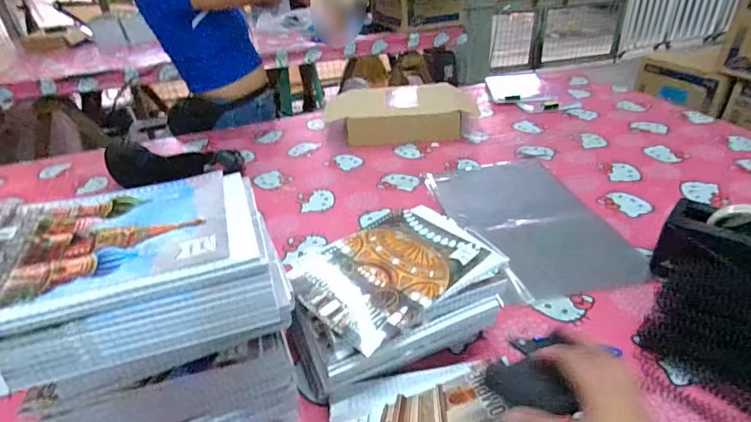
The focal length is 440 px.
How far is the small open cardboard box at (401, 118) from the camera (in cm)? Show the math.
Endpoints: (324, 121), (479, 110)
True span ≈ 39.3 cm
Span in the image = √((479 − 324)² + (121 − 110)²) = 155 px
Distance = focal length × true span ÷ span in the image = 440 × 39.3 ÷ 155 = 111.6 cm
